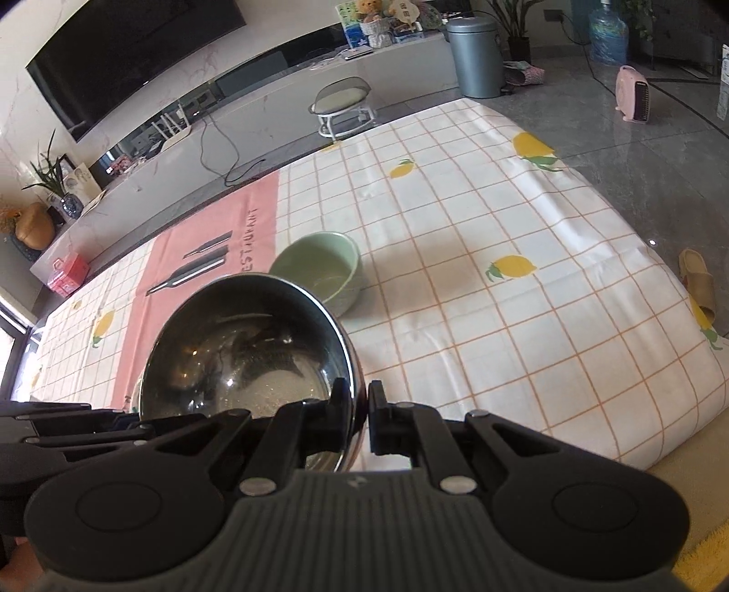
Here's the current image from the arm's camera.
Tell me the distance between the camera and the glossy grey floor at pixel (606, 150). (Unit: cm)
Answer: 92.9cm
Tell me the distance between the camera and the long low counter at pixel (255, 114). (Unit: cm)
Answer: 144.7cm
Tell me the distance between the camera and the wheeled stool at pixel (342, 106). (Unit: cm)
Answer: 128.6cm
